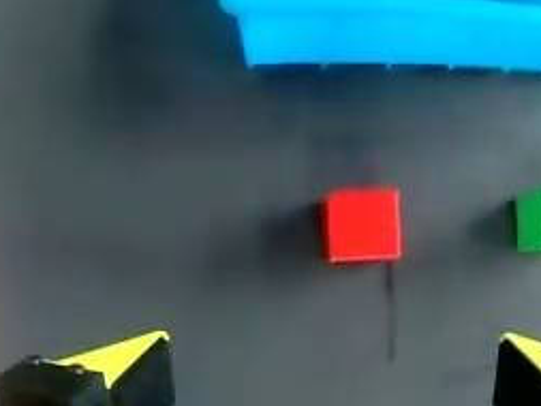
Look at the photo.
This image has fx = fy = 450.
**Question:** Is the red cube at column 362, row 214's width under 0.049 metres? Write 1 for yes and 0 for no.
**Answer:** 1

